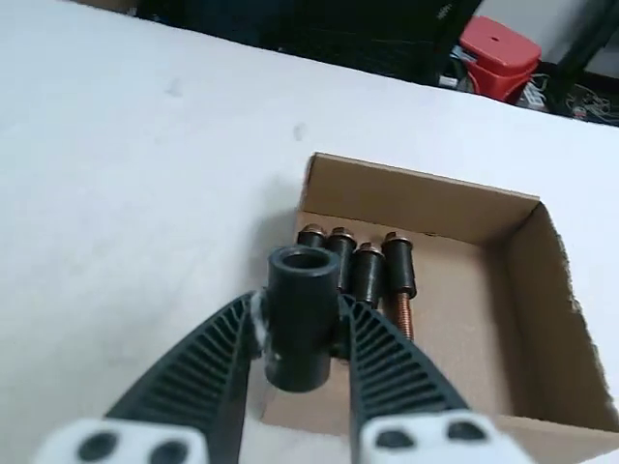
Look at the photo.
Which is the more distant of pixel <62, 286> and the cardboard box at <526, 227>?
cardboard box at <526, 227>
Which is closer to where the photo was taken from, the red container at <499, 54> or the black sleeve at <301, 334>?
black sleeve
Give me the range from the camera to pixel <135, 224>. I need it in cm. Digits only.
28.1
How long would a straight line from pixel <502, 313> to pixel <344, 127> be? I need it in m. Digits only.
0.205
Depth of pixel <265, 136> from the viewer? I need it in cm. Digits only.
36.2
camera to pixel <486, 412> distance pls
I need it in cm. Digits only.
24.0
